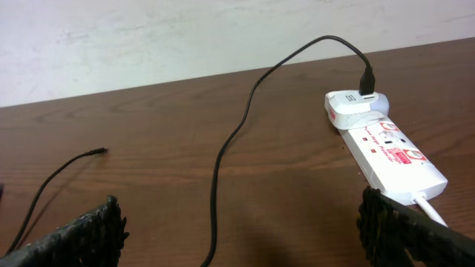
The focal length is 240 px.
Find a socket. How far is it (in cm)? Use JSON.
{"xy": [392, 154], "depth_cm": 26.6}
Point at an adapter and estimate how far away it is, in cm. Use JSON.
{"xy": [355, 105], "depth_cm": 30.3}
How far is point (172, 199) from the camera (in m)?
0.300
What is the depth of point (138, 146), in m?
0.407
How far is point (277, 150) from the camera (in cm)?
34.1
